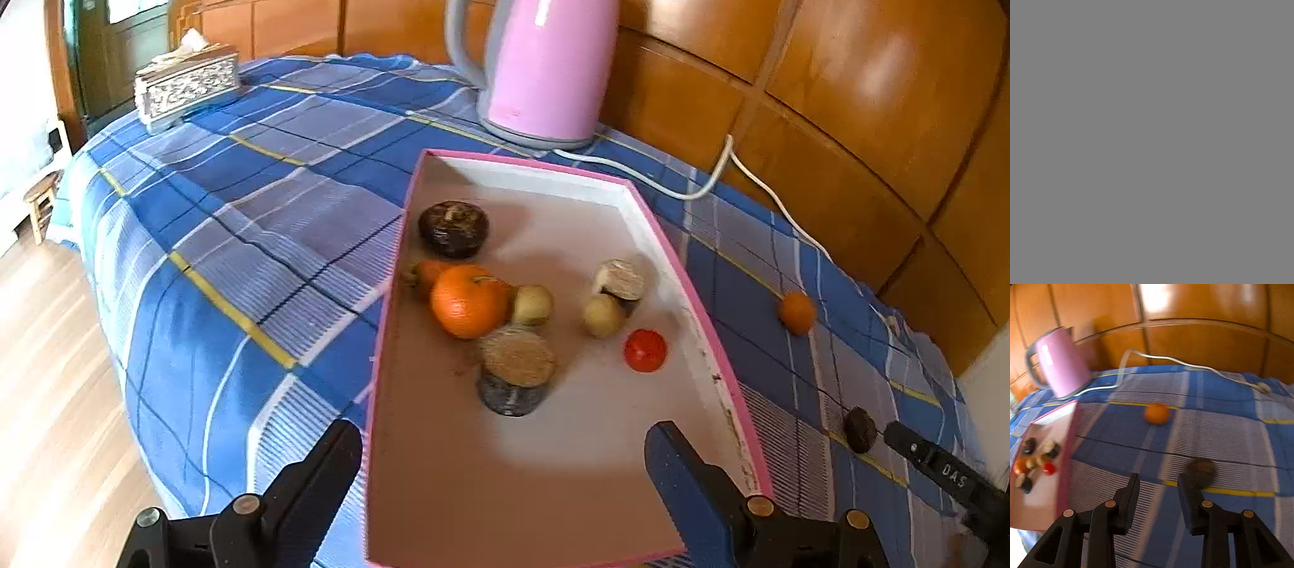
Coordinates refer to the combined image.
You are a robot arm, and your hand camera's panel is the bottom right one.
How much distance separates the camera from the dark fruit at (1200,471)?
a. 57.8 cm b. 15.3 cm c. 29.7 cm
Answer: b.
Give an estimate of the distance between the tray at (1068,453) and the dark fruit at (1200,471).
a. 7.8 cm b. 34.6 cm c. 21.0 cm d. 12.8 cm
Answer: c.
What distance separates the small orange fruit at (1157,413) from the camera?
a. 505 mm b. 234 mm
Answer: b.
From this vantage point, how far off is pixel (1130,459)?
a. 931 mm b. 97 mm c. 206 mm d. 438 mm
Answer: c.
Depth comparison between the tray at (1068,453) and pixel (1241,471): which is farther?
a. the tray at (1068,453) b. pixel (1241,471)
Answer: a.
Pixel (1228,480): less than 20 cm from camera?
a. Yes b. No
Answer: a.
